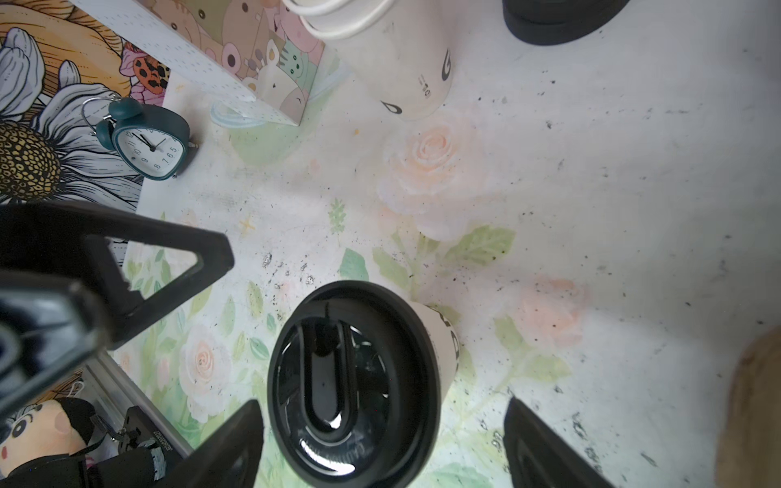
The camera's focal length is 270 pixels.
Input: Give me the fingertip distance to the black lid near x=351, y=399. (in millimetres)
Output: Approximately 23 millimeters.
